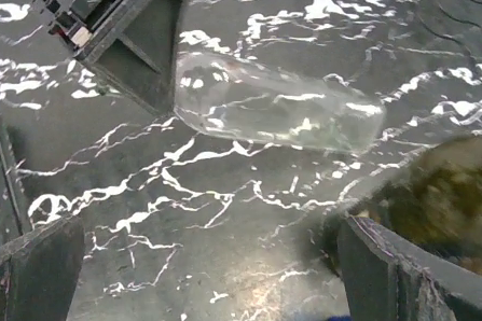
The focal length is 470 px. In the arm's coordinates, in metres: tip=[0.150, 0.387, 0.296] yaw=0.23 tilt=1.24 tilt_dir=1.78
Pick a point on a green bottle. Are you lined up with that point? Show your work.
Green bottle: at (459, 203)
Spot straight below the gripper: (199, 306)
Error right in the image ≈ 0.133 m
Error up in the image ≈ 0.035 m
Image right, in the arm's axes = (cos(yaw), sin(yaw)) = (cos(0.23), sin(0.23)) = (0.974, 0.228)
Image up, in the arm's axes = (-sin(yaw), cos(yaw)) = (-0.228, 0.974)
Move = error right × image right + error up × image up = 0.133 × (0.974, 0.228) + 0.035 × (-0.228, 0.974) = (0.122, 0.064) m
New position = tip + move = (0.150, 0.387) + (0.122, 0.064) = (0.272, 0.451) m
Length of the move = √(0.122² + 0.064²) = 0.138 m
Lined up (within 0.02 m)? 0.138 ≥ 0.02, so no
